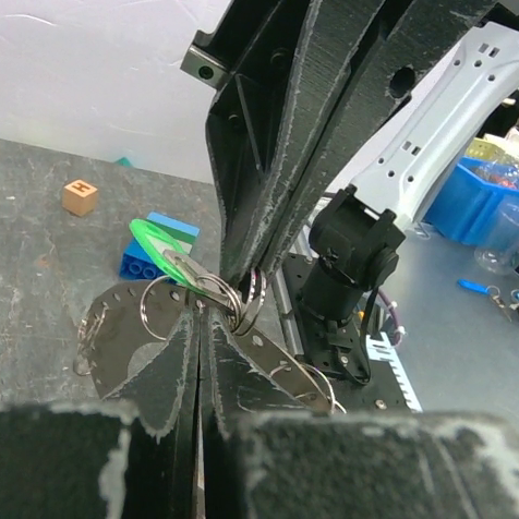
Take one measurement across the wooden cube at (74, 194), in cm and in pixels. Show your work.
True span ≈ 4.3 cm
Edge pixels: (63, 189), (95, 205)
Apparent span = √((95 − 63)² + (205 − 189)²) = 36 px
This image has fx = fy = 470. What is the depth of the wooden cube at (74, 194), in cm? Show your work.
Distance = focal length × true span ÷ apparent span = 470 × 4.3 ÷ 36 = 56.1 cm
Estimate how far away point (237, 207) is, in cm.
16.1
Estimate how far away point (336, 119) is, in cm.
14.0
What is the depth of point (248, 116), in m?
0.161
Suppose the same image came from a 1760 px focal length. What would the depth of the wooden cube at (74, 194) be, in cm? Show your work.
Distance = focal length × true span ÷ apparent span = 1760 × 4.3 ÷ 36 = 210.2 cm
